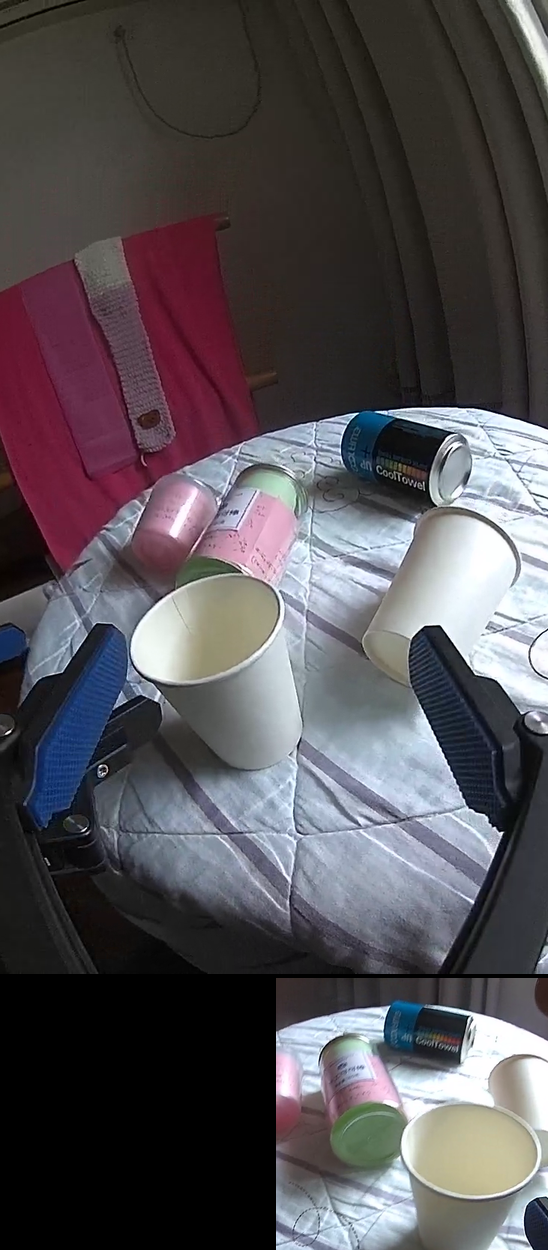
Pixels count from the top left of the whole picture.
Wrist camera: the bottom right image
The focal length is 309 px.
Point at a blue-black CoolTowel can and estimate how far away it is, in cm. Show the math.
Position in the image: (429, 1033)
Endpoints: (384, 1023), (472, 1039)
Size in pixels = √((472 − 384)² + (1039 − 1023)²) = 89 px
True size ≈ 11.4 cm
Depth = focal length × true size / size in pixels = 309 × 11.4 / 89 = 39.6 cm
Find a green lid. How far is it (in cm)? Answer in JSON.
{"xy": [363, 1107], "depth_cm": 21.8}
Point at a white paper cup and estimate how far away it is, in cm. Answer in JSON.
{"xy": [469, 1185], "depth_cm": 19.2}
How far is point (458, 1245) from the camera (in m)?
0.161
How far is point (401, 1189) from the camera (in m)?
0.233
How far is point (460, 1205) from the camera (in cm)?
12.9
